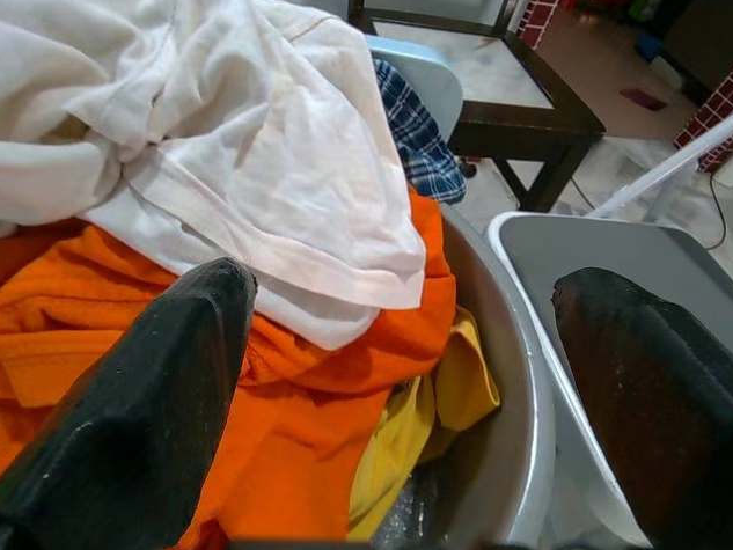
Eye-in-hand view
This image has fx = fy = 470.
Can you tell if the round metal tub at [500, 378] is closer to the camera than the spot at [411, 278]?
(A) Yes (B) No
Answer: (B) No
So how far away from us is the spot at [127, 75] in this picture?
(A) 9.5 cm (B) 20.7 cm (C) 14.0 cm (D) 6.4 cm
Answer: (C) 14.0 cm
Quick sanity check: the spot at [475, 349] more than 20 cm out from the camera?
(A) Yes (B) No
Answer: (A) Yes
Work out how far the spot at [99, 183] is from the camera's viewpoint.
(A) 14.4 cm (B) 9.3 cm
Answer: (A) 14.4 cm
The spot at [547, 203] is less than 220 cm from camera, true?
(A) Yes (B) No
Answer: (A) Yes
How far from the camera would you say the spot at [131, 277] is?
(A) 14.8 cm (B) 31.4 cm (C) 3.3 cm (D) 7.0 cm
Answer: (A) 14.8 cm
